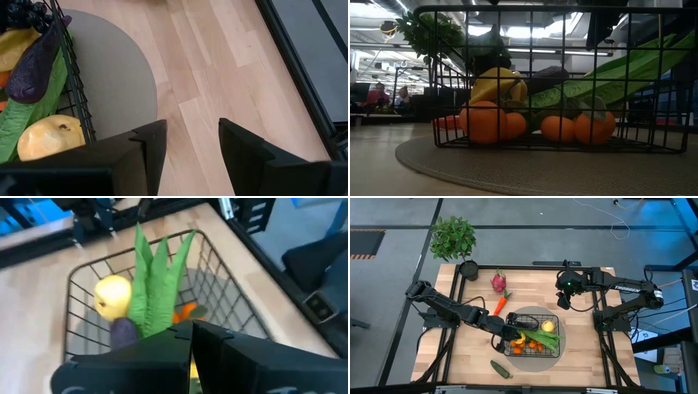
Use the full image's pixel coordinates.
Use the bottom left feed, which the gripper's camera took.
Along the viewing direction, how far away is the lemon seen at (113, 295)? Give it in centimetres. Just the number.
26.6
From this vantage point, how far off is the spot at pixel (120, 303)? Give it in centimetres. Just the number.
26.8
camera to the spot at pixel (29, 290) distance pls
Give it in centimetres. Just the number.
50.5
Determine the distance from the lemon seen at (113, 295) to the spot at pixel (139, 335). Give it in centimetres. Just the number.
7.9
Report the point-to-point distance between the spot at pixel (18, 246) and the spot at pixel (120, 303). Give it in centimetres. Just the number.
55.9
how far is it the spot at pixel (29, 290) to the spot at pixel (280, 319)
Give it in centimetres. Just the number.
65.0
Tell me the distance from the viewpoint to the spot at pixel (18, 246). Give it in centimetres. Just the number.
57.3
